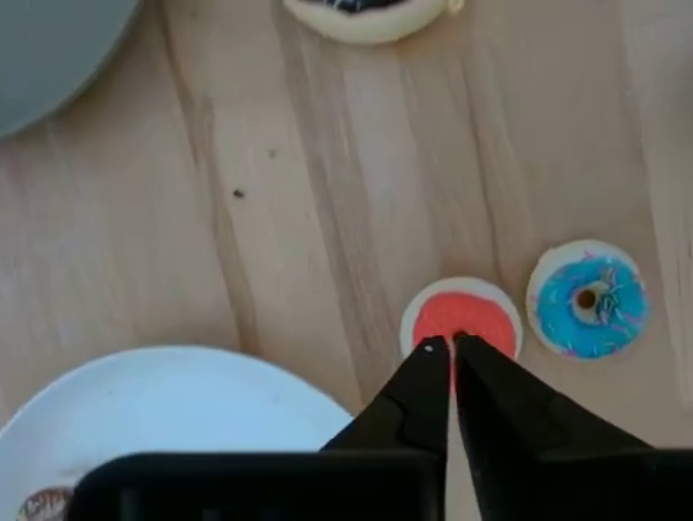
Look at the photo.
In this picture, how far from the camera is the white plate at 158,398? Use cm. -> 20.5
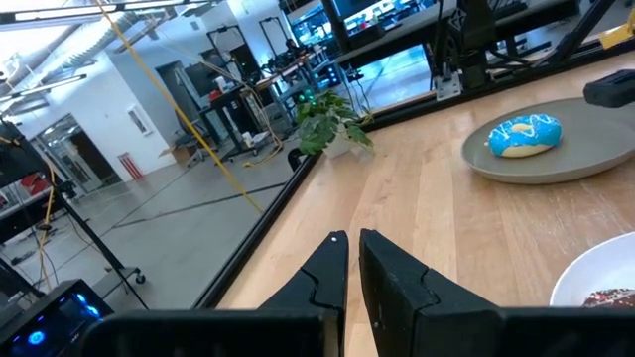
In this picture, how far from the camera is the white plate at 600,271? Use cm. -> 23.0
